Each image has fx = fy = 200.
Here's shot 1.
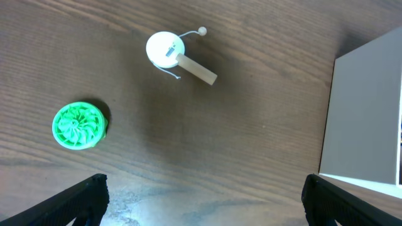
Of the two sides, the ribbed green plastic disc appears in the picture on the left.
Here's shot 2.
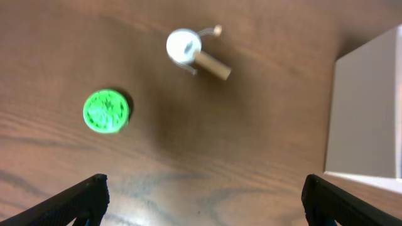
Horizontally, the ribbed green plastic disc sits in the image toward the left.
